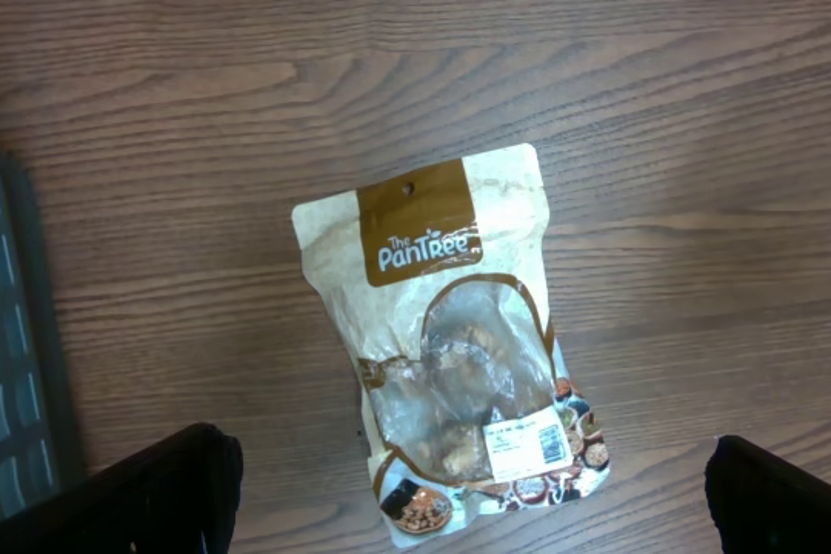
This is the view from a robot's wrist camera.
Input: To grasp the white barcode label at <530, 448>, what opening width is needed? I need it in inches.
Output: Approximately 1.9 in
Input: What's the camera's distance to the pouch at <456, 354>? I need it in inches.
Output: Approximately 11.9 in
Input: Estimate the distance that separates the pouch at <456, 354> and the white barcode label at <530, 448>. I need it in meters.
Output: Approximately 0.072 m
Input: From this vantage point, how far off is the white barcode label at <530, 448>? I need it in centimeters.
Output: Approximately 30.2 cm
